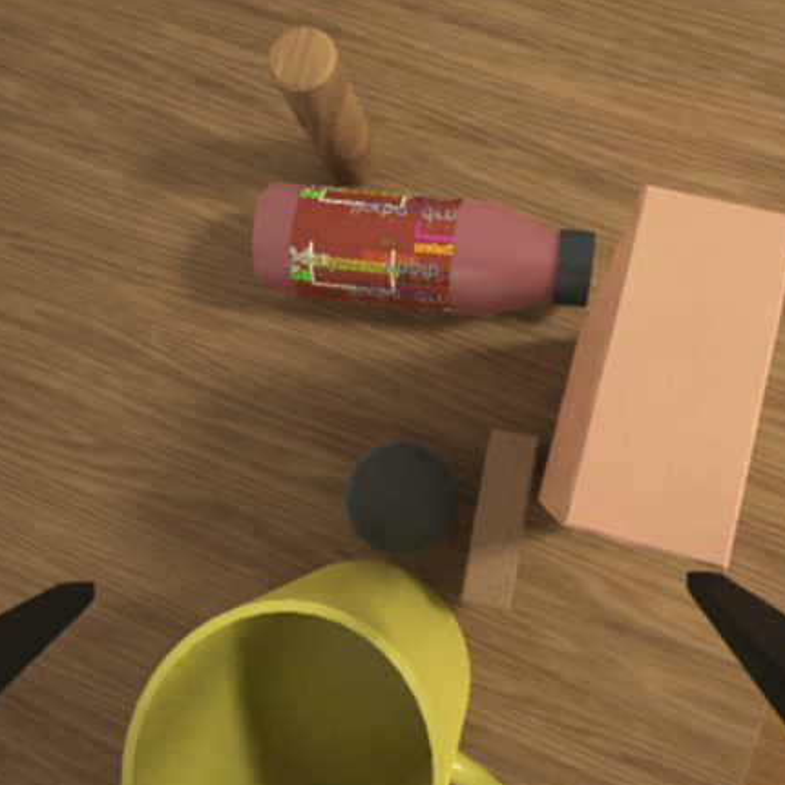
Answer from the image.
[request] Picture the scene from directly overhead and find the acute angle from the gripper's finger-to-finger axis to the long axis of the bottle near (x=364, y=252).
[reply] 8°.
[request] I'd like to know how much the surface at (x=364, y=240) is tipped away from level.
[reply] 10°.
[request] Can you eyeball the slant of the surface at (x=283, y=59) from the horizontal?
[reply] 0°.
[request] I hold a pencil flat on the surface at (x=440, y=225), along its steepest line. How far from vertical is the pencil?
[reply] 78°.
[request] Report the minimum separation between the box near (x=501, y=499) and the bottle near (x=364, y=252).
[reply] 2 inches.
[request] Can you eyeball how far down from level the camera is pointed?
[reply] 78°.
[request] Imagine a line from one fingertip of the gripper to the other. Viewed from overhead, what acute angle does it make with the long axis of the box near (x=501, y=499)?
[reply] 78°.
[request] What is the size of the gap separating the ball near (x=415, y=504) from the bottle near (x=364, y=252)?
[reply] 2 inches.
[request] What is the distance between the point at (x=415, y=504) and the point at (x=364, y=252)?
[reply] 4 inches.
